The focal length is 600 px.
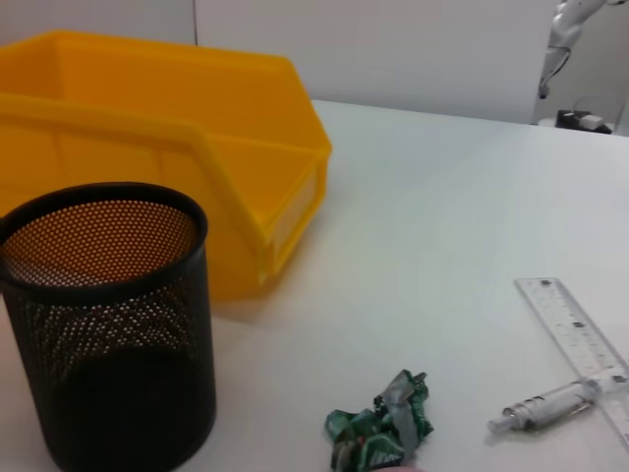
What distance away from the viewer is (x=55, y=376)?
0.226m

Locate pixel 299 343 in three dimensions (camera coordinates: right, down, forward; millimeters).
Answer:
(-5, 59, 337)

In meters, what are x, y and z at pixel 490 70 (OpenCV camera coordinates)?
(0.201, -0.185, 0.663)

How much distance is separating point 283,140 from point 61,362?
0.247 metres

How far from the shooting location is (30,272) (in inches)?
10.03

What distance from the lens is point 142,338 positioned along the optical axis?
0.224m

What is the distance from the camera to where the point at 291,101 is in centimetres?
41.2

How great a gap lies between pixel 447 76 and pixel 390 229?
0.985ft

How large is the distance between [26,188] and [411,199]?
28.9 centimetres

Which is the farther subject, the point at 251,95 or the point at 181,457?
the point at 251,95

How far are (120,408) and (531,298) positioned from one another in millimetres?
256

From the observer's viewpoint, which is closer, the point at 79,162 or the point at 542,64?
the point at 79,162

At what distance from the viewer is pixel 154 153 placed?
31.0cm

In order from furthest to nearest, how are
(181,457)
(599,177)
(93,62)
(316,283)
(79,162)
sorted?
(599,177), (93,62), (316,283), (79,162), (181,457)

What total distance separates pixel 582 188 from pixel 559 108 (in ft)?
5.986

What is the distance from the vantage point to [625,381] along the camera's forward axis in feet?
0.991

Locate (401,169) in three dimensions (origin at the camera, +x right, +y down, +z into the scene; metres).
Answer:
(0.086, -0.063, 0.548)

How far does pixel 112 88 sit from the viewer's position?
44.3 cm

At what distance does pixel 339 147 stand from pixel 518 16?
241mm

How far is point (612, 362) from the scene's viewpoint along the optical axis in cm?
31.7

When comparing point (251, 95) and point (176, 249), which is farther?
point (251, 95)

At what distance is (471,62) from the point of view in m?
0.663

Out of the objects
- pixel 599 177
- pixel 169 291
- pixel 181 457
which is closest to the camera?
pixel 169 291
